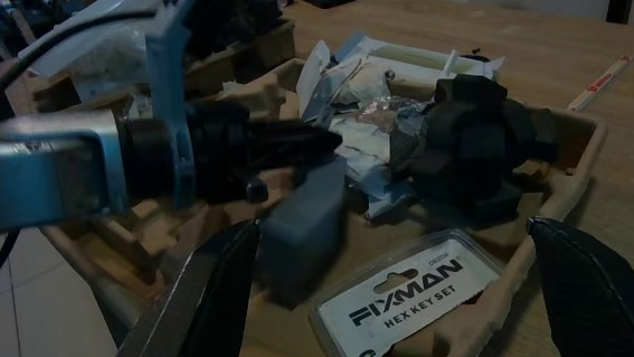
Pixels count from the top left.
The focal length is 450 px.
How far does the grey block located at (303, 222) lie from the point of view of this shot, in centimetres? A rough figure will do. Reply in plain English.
From where the picture was taken, the grey block located at (303, 222) is about 30 cm away.
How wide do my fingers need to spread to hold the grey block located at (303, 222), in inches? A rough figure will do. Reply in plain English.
The breadth of the grey block located at (303, 222) is about 2 in.
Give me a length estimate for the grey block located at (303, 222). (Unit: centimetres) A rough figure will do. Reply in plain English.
The longest measurement of the grey block located at (303, 222) is around 10 cm.
